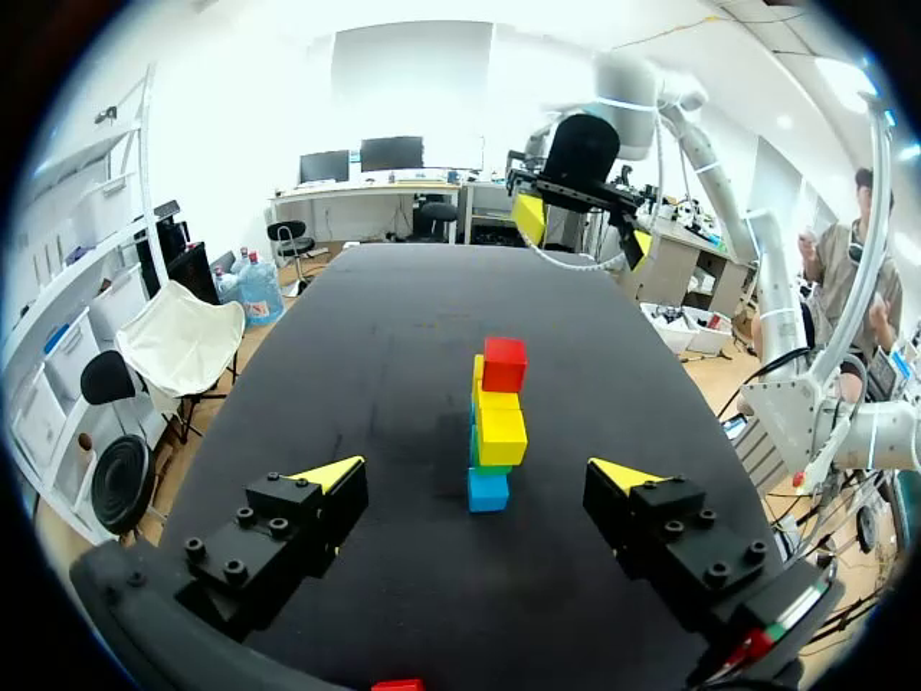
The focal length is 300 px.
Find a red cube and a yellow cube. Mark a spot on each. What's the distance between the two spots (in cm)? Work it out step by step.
Red cube: pixel (507, 353), depth ≈ 22.8 cm
Yellow cube: pixel (500, 428), depth ≈ 20.6 cm
Gap in the image plane ≈ 5.2 cm
Depth gap = 22.8 − 20.6 = 2.2 cm
Distance = √(gap in the image plane² + depth gap²) = √(5.2² + 2.2²) = 5.6 cm
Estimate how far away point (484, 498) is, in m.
0.22
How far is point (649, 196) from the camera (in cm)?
174.0
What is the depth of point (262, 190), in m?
2.01
